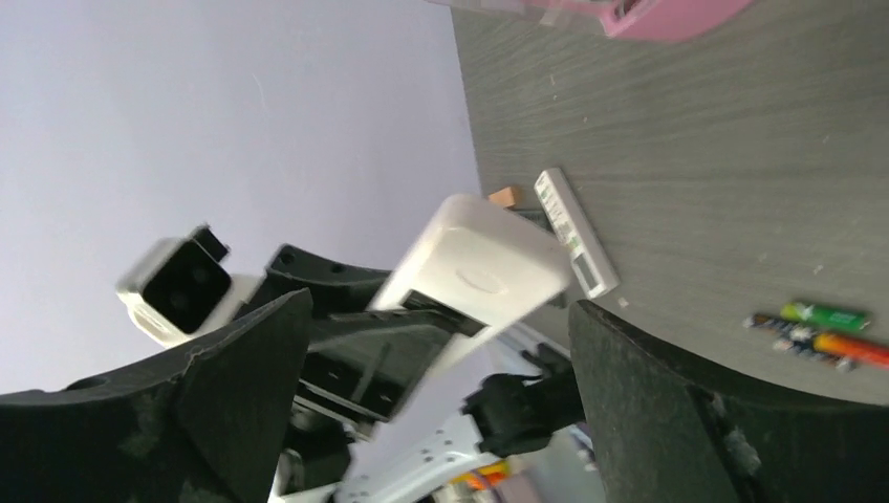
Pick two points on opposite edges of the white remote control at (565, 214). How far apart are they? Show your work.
Real span ≈ 14.9 cm
Opposite edges: (544, 171), (605, 292)
Span in pixels = √((605 - 544)² + (292 - 171)²) = 136 px
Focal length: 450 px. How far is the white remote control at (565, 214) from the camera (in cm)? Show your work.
Distance from the camera = focal length · real span / span in pixels = 450 · 14.9 / 136 = 49.3 cm
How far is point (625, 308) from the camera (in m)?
0.46
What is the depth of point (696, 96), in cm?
32.4
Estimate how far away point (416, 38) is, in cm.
72.1
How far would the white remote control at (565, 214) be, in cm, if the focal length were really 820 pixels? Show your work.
Distance from the camera = focal length · real span / span in pixels = 820 · 14.9 / 136 = 89.8 cm
